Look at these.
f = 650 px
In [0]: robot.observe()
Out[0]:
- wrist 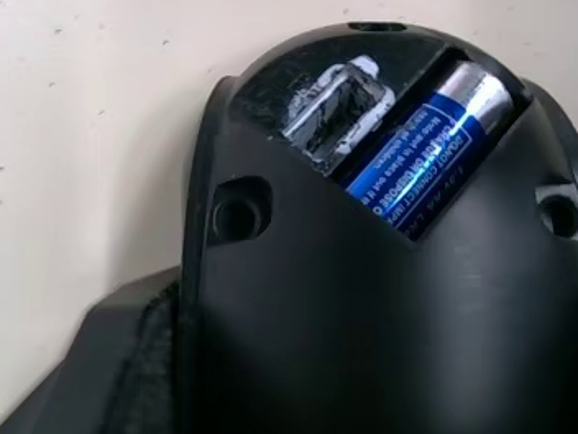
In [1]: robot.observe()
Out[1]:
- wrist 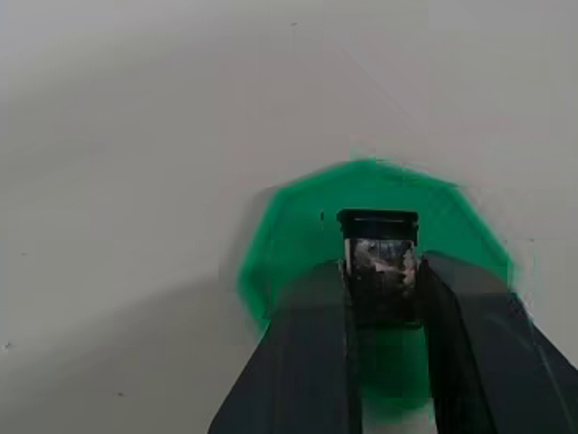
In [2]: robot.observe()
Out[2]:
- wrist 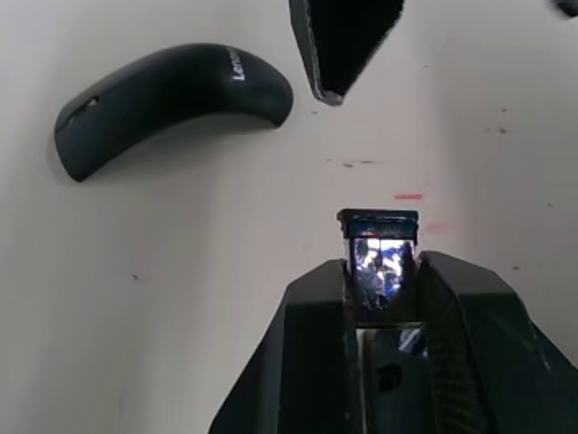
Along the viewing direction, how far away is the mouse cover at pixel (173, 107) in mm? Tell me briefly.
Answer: It's about 284 millimetres away.
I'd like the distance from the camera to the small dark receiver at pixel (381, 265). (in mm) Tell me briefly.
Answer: I'd say 103 millimetres.
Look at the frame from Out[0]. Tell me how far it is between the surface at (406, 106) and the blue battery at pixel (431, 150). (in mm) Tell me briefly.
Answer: Somewhere around 8 millimetres.
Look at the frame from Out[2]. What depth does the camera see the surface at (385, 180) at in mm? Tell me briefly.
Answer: That's 276 millimetres.
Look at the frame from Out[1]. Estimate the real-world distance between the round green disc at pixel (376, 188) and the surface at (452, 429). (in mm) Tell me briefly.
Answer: I'd say 59 millimetres.
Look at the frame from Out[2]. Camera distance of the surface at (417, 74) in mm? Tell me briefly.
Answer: Estimated at 317 millimetres.
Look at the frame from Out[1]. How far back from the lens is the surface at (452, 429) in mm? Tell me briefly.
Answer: The surface at (452, 429) sits about 75 millimetres away.
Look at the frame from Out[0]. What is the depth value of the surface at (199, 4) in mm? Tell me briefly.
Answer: The depth is 123 millimetres.
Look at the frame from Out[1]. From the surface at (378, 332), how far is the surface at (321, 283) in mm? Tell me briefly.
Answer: Close to 19 millimetres.
